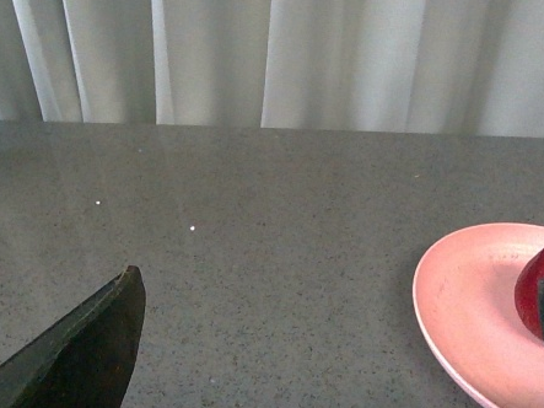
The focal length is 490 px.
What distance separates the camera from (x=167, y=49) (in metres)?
0.648

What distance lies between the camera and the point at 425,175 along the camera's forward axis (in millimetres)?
602

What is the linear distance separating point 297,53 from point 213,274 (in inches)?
13.19

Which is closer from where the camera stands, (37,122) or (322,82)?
(322,82)

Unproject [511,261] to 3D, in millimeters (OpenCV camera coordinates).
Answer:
(228, 54, 458)

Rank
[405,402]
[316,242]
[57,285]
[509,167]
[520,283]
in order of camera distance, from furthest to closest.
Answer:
[509,167] > [316,242] > [57,285] > [520,283] > [405,402]

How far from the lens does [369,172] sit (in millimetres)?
607

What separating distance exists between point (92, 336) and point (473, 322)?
1.245ft

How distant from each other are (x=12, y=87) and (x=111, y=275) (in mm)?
440

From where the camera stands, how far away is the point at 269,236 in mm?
507

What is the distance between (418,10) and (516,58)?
0.513 ft

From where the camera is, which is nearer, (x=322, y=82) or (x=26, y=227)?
(x=26, y=227)

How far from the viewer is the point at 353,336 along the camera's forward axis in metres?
0.396

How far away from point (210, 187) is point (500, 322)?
34.3 cm

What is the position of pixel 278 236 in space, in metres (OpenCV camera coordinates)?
(0.007, 0.033, 0.506)

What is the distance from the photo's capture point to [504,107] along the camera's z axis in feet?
2.216

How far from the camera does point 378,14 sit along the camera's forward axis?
2.016ft

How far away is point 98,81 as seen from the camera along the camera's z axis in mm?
699

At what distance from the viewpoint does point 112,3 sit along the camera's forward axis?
63.9 cm

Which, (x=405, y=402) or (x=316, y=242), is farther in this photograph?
(x=316, y=242)

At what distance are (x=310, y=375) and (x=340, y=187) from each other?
0.265 m

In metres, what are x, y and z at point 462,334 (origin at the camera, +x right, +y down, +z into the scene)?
(0.152, 0.105, 0.389)

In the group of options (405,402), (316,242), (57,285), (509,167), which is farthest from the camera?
(509,167)
